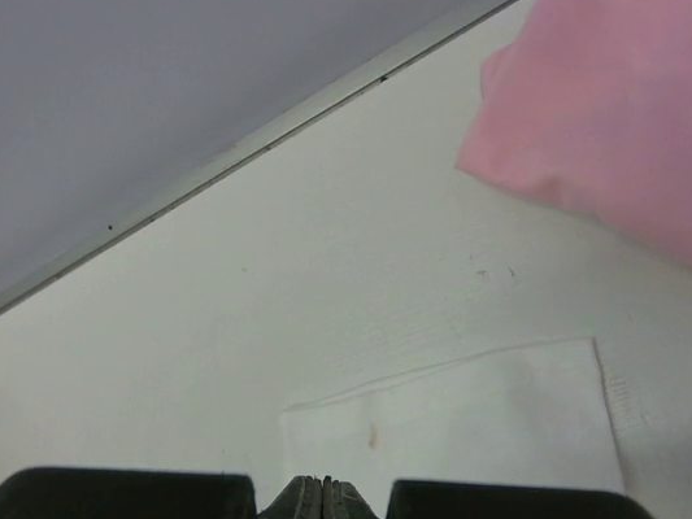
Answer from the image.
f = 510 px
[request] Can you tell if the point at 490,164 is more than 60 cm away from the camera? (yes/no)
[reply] no
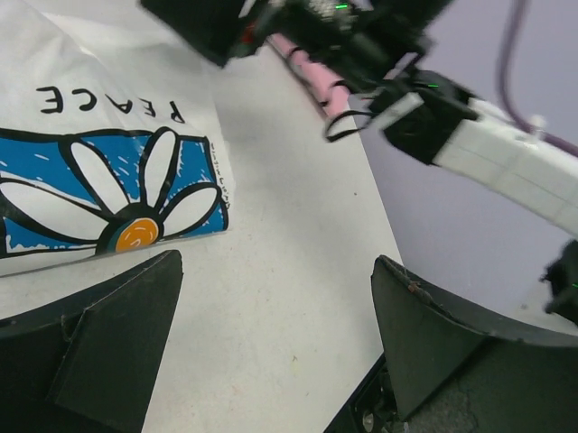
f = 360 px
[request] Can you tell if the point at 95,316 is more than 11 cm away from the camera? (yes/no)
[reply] no
